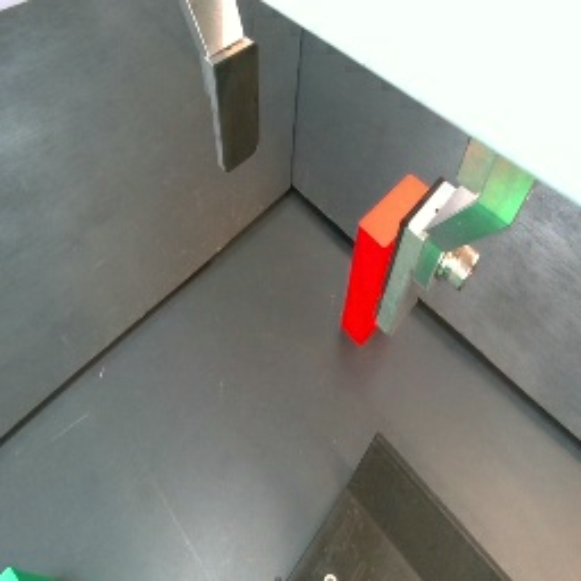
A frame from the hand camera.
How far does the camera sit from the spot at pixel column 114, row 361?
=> 317mm
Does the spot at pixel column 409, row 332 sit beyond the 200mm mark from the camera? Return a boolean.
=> True
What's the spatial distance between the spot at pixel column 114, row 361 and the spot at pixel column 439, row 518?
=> 274mm
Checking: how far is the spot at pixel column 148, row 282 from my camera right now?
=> 331mm
